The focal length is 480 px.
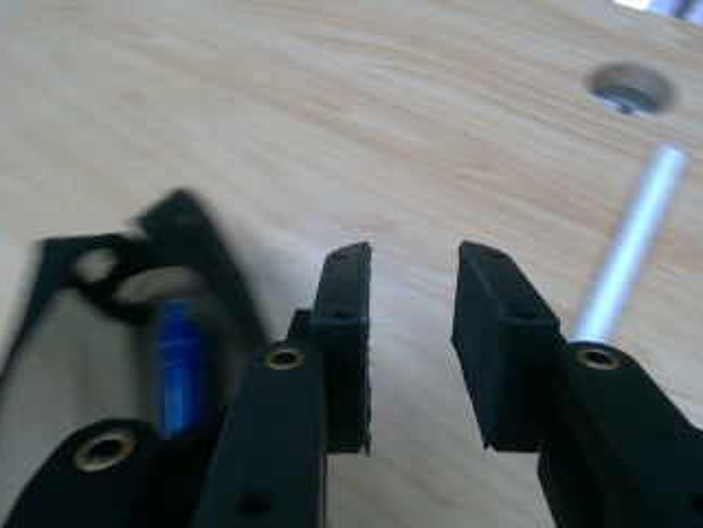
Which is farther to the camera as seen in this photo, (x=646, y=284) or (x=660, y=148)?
(x=660, y=148)

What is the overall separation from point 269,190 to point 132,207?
0.252ft

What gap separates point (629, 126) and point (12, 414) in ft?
1.03

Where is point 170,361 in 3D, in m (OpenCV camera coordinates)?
(-0.071, 0.038, 0.189)

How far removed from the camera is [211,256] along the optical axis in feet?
0.56

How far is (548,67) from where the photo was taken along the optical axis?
11.85 inches

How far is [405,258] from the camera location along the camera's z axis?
9.21 inches

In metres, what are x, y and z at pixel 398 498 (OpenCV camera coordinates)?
(0.018, 0.088, 0.178)

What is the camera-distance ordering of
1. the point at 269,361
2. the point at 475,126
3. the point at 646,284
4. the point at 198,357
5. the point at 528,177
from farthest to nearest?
the point at 475,126 → the point at 528,177 → the point at 646,284 → the point at 198,357 → the point at 269,361

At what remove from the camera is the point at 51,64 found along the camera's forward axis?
0.35 meters

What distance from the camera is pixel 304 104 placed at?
0.30 metres

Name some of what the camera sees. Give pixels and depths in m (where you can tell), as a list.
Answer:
- pencil case (67,364)
- slim white plastic pen (631,240): 0.215 m
- blue pen (174,357): 0.189 m

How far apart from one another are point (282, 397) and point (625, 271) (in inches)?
7.66

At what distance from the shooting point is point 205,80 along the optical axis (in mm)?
325

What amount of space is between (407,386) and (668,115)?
0.22 metres

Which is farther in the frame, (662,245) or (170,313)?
(662,245)

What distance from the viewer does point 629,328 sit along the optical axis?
20.4 centimetres

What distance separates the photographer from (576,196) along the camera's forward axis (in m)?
0.24
